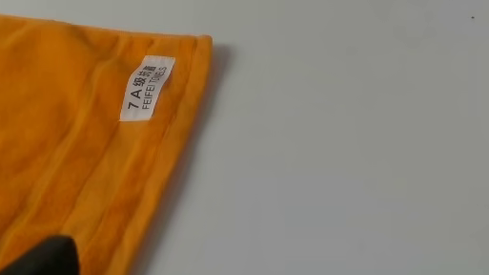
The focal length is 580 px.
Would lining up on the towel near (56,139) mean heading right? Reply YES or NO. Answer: NO.
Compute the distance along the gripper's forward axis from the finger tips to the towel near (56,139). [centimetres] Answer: 32.6 centimetres.
